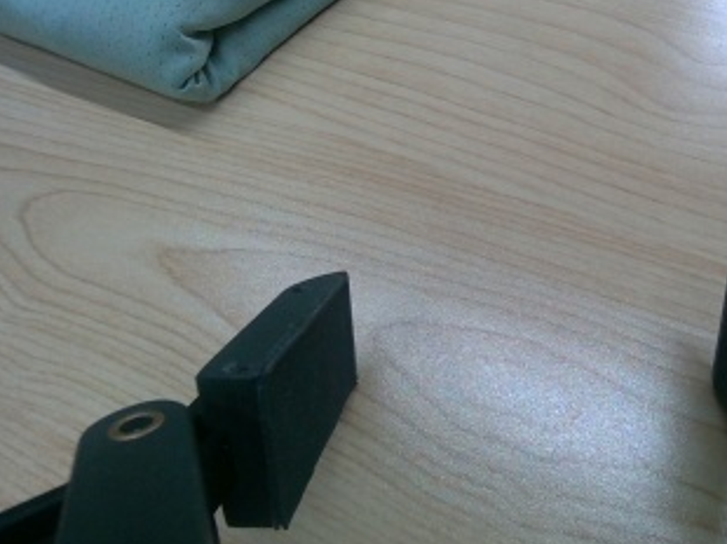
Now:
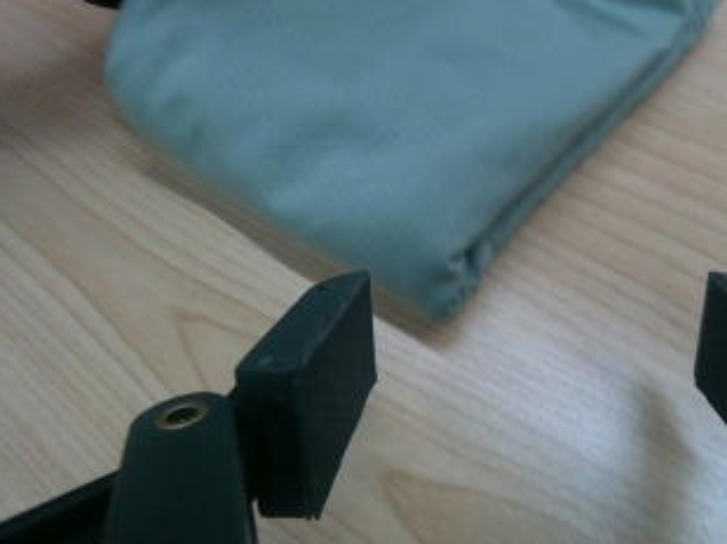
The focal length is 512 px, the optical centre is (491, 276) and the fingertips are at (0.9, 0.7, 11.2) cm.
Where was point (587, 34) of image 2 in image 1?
out of view
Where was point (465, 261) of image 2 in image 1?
[208, 45]
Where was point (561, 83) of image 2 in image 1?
out of view
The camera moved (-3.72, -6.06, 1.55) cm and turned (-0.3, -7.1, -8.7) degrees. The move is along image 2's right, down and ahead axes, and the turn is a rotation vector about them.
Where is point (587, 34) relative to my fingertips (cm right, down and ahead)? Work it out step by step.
Same point in image 1: out of view, so can't triangulate
Depth by eye: about 15.5 cm
Right of the camera = (x - centre x) * depth / focal length = (587 - 491) * 15.5 / 512 = 2.9 cm
Down from the camera = (y - centre y) * depth / focal length = (34 - 276) * 15.5 / 512 = -7.3 cm
Offset = (right, down, depth) - fingertips = (2.9, -7.3, 15.5) - (0.9, 0.7, 11.2) = (2.0, -8.0, 4.3) cm
Would the fingertips close on that exact spot? no
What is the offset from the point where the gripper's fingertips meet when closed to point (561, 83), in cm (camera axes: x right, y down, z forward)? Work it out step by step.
Same point in image 1: out of view, so can't triangulate
Depth by eye: about 14.4 cm
Right of the camera = (x - centre x) * depth / focal length = (561 - 491) * 14.4 / 512 = 2.0 cm
Down from the camera = (y - centre y) * depth / focal length = (83 - 276) * 14.4 / 512 = -5.4 cm
Offset = (right, down, depth) - fingertips = (2.0, -5.4, 14.4) - (0.9, 0.7, 11.2) = (1.1, -6.1, 3.2) cm
Would the fingertips close on that exact spot? no
